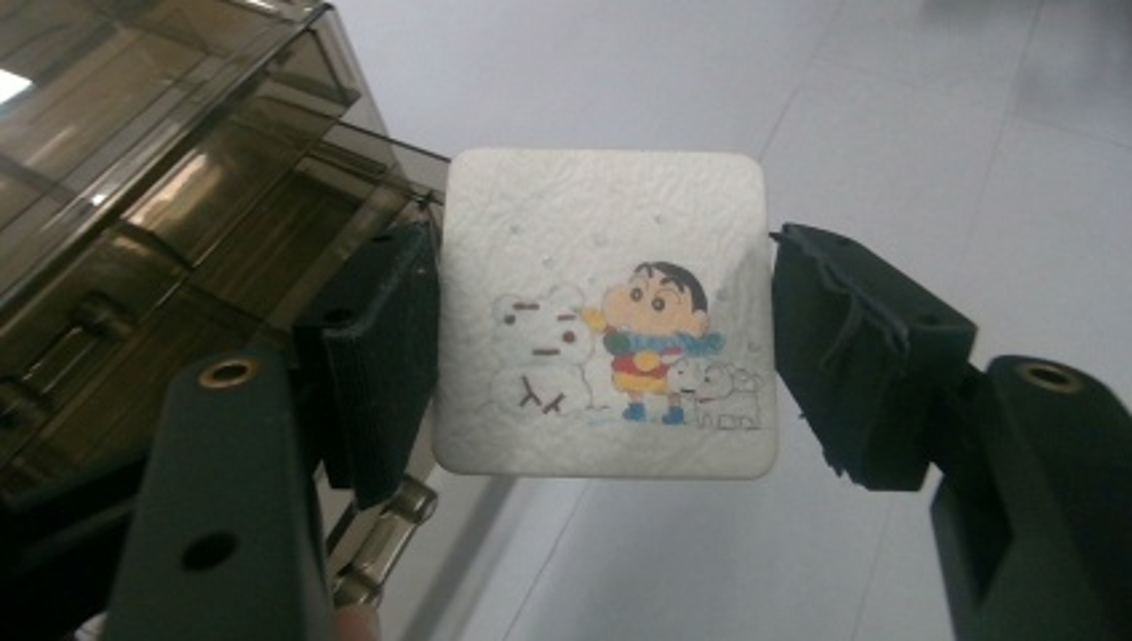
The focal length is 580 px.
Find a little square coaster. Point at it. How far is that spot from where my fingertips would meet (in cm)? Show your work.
Where the fingertips would meet: pixel (591, 295), depth ≈ 10.8 cm
Little square coaster: pixel (607, 340), depth ≈ 8.9 cm
Forward = object depth − fingertip depth = 8.9 − 10.8 = -1.9 cm
Right of the fingertips ≈ 0.2 cm
Down from the fingertips ≈ 0.8 cm
Distance = √(forward² + right² + down²) = √((-1.9)² + 0.2² + 0.8²) = 2.1 cm
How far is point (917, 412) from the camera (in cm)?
6.9
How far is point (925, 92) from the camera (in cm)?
28.0
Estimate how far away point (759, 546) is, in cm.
18.6
